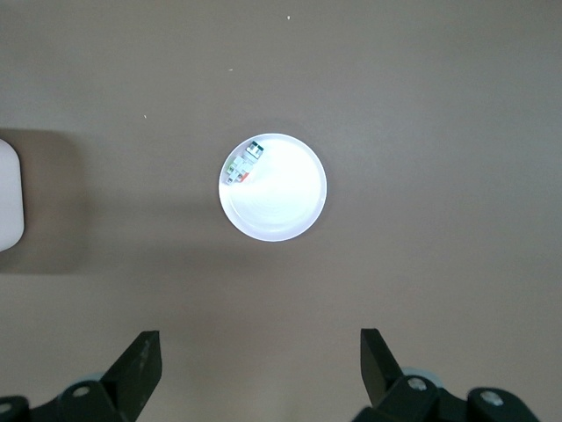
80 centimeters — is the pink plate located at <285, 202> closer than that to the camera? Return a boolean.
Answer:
True
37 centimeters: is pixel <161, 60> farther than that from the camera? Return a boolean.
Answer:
True
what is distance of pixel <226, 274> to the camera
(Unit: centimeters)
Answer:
61.7
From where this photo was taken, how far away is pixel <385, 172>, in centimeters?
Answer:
59.3
